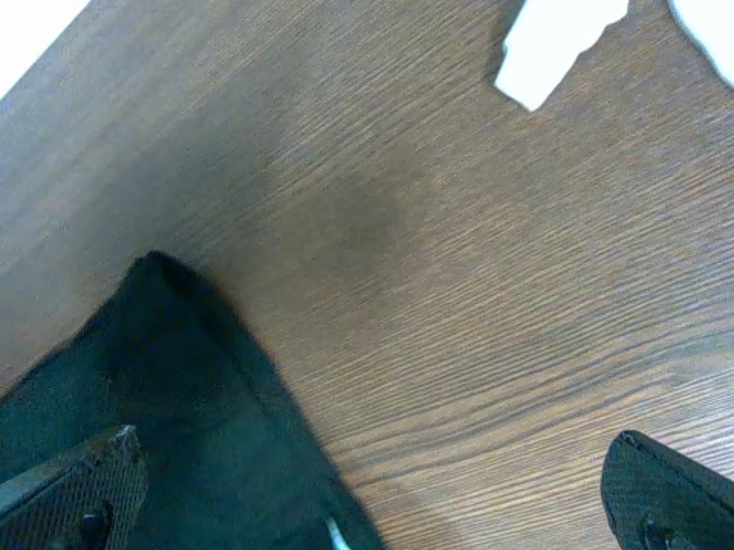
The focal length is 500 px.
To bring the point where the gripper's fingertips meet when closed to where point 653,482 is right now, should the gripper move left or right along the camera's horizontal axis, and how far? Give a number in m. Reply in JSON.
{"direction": "right", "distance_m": 0.045}

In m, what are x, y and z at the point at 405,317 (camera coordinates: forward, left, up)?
(0.272, -0.021, -0.023)

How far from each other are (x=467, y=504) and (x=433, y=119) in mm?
204

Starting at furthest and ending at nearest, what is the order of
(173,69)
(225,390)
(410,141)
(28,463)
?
1. (28,463)
2. (173,69)
3. (225,390)
4. (410,141)

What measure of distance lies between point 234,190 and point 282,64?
87mm

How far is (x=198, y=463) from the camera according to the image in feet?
1.094

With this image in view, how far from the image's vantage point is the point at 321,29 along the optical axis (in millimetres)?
308

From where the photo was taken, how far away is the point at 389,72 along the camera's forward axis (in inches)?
11.23

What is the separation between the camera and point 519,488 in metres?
0.241

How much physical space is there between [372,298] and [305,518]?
5.37 inches

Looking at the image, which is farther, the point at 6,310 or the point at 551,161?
the point at 6,310

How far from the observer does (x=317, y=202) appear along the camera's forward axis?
302mm

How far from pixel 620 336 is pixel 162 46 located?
1.203 feet

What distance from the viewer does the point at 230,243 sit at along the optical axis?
0.331 meters

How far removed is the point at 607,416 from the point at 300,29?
0.284 metres

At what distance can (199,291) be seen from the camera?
340mm

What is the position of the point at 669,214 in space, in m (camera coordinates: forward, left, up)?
(0.218, -0.135, 0.027)

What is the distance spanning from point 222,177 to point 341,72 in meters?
0.108

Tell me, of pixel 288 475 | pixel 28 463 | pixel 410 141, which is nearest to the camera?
pixel 410 141

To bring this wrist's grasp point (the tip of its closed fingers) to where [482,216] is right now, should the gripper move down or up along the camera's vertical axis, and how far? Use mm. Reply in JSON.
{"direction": "up", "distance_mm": 65}

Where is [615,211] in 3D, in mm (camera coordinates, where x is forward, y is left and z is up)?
(228, -116, 30)

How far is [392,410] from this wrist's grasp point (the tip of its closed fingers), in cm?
18.3

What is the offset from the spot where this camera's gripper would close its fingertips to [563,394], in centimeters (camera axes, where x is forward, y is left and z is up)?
(13.9, -9.2, -2.2)

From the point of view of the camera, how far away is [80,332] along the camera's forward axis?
396 millimetres

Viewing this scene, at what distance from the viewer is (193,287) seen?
1.126ft

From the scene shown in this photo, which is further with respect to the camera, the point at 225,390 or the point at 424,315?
the point at 225,390
